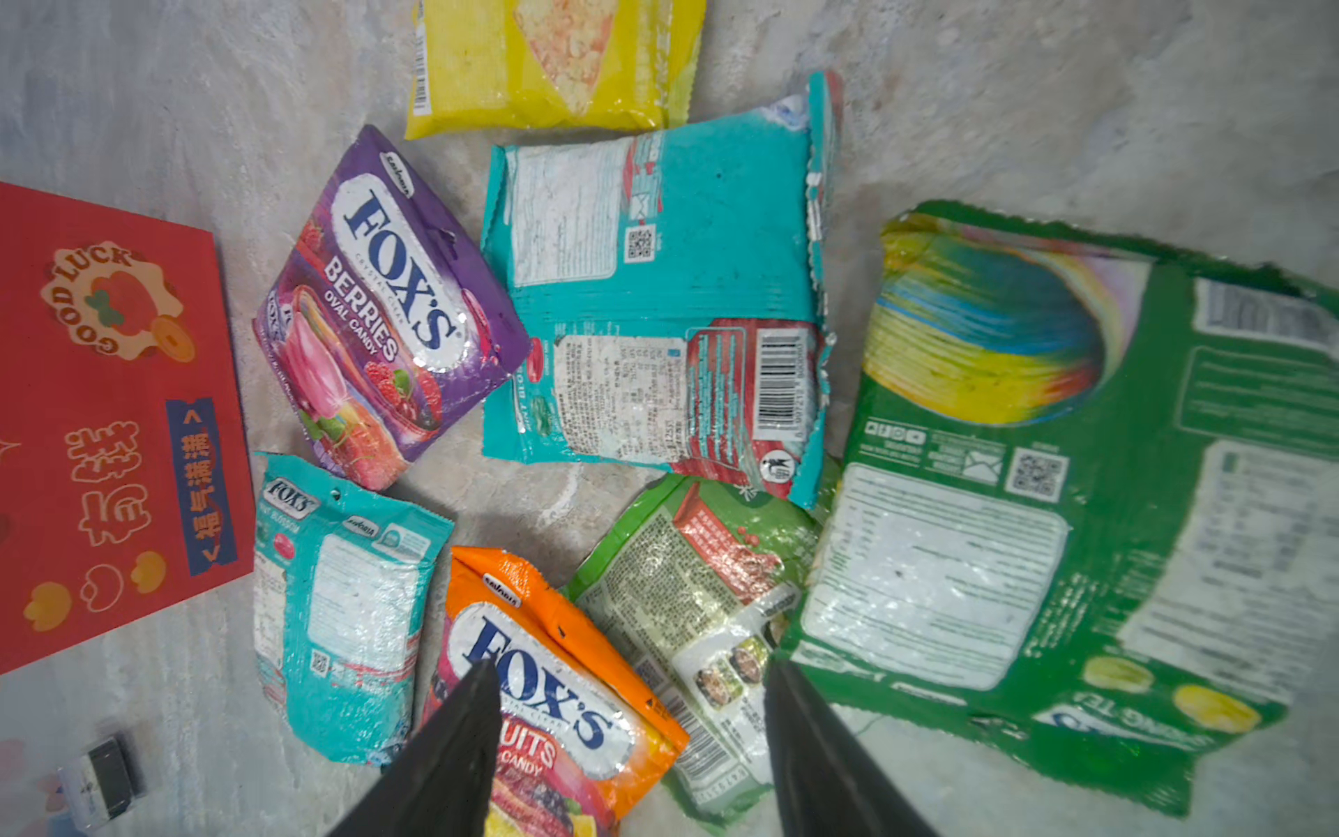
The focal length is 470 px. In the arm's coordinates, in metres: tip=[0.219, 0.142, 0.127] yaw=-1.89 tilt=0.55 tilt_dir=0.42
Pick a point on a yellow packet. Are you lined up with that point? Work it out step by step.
Yellow packet: at (513, 62)
Spot straight below the gripper: (728, 533)
Offset right in the picture ≈ -0.082 m
Offset up in the picture ≈ 0.177 m
Picture right, in the arm's axes = (cos(yaw), sin(yaw)) = (cos(-1.89), sin(-1.89)) = (-0.314, -0.949)
Picture up, in the arm's axes = (-sin(yaw), cos(yaw)) = (0.949, -0.314)
Move = offset right * picture right + offset up * picture up = -0.082 * (-0.314, -0.949) + 0.177 * (0.949, -0.314) = (0.194, 0.022) m
Goal = tip + move = (0.219, 0.142) + (0.194, 0.022) = (0.413, 0.164) m
Length of the move = sqrt(0.194^2 + 0.022^2) = 0.195 m
Lined up (within 0.02 m)? 0.195 >= 0.02, so no
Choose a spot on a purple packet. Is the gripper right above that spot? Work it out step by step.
Purple packet: at (388, 326)
Spot straight below the gripper: (728, 533)
Offset right in the picture ≈ -0.158 m
Offset up in the picture ≈ 0.084 m
Picture right, in the arm's axes = (cos(yaw), sin(yaw)) = (cos(-1.89), sin(-1.89)) = (-0.314, -0.949)
Picture up, in the arm's axes = (-sin(yaw), cos(yaw)) = (0.949, -0.314)
Move = offset right * picture right + offset up * picture up = -0.158 * (-0.314, -0.949) + 0.084 * (0.949, -0.314) = (0.129, 0.124) m
Goal = tip + move = (0.219, 0.142) + (0.129, 0.124) = (0.348, 0.266) m
Length of the move = sqrt(0.129^2 + 0.124^2) = 0.179 m
Lined up (within 0.02 m)? 0.179 >= 0.02, so no
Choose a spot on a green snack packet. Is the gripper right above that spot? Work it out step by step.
Green snack packet: at (1071, 594)
Spot straight below the gripper: (728, 533)
Offset right in the picture ≈ 0.101 m
Offset up in the picture ≈ 0.002 m
Picture right, in the arm's axes = (cos(yaw), sin(yaw)) = (cos(-1.89), sin(-1.89)) = (-0.314, -0.949)
Picture up, in the arm's axes = (-sin(yaw), cos(yaw)) = (0.949, -0.314)
Move = offset right * picture right + offset up * picture up = 0.101 * (-0.314, -0.949) + 0.002 * (0.949, -0.314) = (-0.030, -0.096) m
Goal = tip + move = (0.219, 0.142) + (-0.030, -0.096) = (0.189, 0.046) m
Length of the move = sqrt((-0.030)^2 + (-0.096)^2) = 0.101 m
Lined up (within 0.02 m)? 0.101 >= 0.02, so no
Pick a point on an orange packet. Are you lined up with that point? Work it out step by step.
Orange packet: at (593, 739)
Spot straight below the gripper: (728, 533)
Offset right in the picture ≈ -0.053 m
Offset up in the picture ≈ -0.083 m
Picture right, in the arm's axes = (cos(yaw), sin(yaw)) = (cos(-1.89), sin(-1.89)) = (-0.314, -0.949)
Picture up, in the arm's axes = (-sin(yaw), cos(yaw)) = (0.949, -0.314)
Move = offset right * picture right + offset up * picture up = -0.053 * (-0.314, -0.949) + (-0.083) * (0.949, -0.314) = (-0.062, 0.076) m
Goal = tip + move = (0.219, 0.142) + (-0.062, 0.076) = (0.157, 0.218) m
Length of the move = sqrt((-0.062)^2 + 0.076^2) = 0.098 m
Lined up (within 0.02 m)? 0.098 >= 0.02, so no
